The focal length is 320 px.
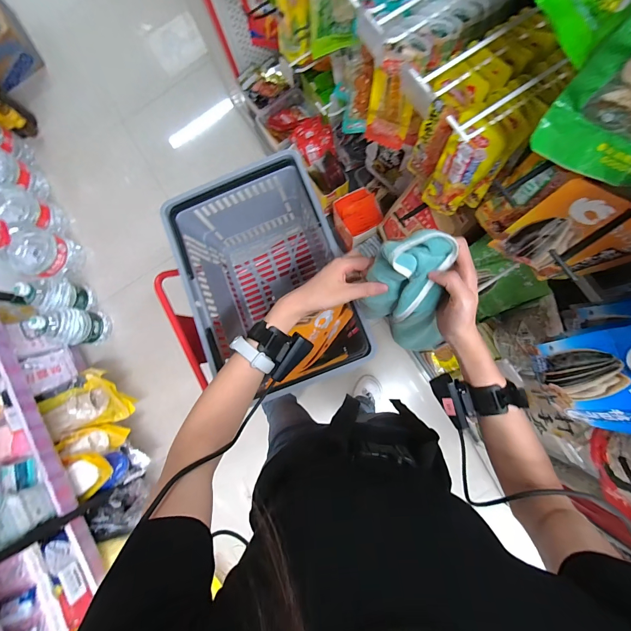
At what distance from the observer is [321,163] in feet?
3.642

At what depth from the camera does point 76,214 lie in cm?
178.2

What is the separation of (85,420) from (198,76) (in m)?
2.058

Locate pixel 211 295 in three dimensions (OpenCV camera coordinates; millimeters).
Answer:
(-209, -40, 638)

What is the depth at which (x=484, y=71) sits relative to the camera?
42.6cm

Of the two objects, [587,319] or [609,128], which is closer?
[609,128]

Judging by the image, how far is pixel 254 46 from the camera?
118.0cm

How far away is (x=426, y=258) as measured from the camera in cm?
36.0

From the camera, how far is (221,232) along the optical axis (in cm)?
75.7

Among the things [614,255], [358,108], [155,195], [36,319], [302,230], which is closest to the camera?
[614,255]

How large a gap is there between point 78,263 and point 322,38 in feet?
5.253

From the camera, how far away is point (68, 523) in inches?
42.58

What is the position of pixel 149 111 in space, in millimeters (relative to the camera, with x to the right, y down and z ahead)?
(-1038, -1270, 1987)

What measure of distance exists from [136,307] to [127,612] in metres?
1.609

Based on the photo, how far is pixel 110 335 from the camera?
5.066ft

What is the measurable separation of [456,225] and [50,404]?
1534 millimetres

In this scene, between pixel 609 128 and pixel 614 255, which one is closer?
pixel 609 128

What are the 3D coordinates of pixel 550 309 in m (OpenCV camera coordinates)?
(0.503, -0.012, 0.681)

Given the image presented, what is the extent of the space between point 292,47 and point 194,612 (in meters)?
0.996

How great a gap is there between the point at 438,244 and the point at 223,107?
2.200 m

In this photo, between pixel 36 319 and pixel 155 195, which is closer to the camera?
pixel 36 319

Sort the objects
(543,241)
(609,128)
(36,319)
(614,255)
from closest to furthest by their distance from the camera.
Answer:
(609,128) → (614,255) → (543,241) → (36,319)

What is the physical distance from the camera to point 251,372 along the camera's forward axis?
0.376m
